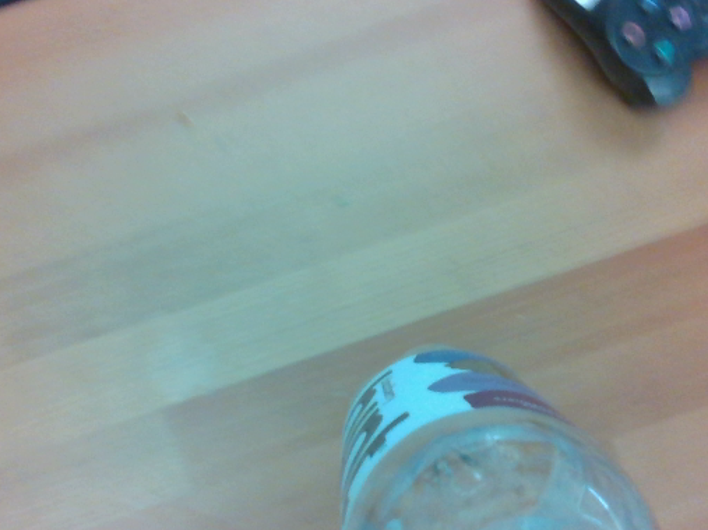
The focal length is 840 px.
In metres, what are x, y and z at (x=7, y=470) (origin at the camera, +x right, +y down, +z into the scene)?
(-0.169, 0.100, 0.407)

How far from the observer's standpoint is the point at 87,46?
44.2 cm

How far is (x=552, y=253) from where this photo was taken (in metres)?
0.45

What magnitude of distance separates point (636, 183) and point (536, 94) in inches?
2.76

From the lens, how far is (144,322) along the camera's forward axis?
423mm

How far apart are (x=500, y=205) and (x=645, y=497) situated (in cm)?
16.4

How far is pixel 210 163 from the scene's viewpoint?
1.436 feet

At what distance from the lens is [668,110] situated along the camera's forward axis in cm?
46.4

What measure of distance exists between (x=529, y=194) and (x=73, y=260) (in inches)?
9.35

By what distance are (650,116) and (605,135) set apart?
1.06 inches

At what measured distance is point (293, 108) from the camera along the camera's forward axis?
0.45m

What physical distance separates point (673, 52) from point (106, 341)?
31.6 centimetres

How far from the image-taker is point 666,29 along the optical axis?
1.410ft

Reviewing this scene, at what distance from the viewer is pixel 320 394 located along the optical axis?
16.81 inches

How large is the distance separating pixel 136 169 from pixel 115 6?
8.9cm

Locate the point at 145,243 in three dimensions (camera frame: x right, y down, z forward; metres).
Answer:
(-0.106, -0.011, 0.429)

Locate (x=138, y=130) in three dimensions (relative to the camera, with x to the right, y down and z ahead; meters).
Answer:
(-0.111, -0.070, 0.437)

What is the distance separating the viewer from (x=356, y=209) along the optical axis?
1.445 ft
